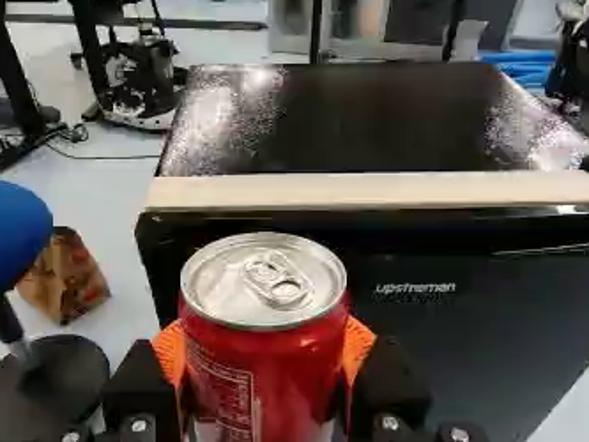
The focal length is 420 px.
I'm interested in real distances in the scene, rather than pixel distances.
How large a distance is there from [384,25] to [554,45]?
1.16m

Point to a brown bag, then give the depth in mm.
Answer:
(64, 274), 1125 mm

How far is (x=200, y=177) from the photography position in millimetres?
390

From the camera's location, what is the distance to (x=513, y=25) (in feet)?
10.19

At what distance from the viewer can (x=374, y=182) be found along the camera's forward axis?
395 mm

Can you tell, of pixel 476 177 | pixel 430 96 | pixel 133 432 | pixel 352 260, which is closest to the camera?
pixel 133 432

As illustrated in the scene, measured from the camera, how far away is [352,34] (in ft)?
10.81

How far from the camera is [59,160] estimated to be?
6.721 ft

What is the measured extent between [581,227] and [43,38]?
454.2cm

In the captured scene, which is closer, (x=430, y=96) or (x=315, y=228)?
(x=315, y=228)

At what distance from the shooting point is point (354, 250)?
348 mm

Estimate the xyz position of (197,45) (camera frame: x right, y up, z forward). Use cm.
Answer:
(-84.1, 149.9, 370.0)

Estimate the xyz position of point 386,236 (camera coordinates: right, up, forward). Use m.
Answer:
(0.075, -0.014, 0.355)

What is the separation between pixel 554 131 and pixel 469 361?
27.3 cm

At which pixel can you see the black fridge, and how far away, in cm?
[527,289], 39.0 cm

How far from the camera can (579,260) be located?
377mm

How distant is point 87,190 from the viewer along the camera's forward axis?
1.83 metres

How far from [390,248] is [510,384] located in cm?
26.8

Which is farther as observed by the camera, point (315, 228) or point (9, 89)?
point (9, 89)

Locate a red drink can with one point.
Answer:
(266,375)
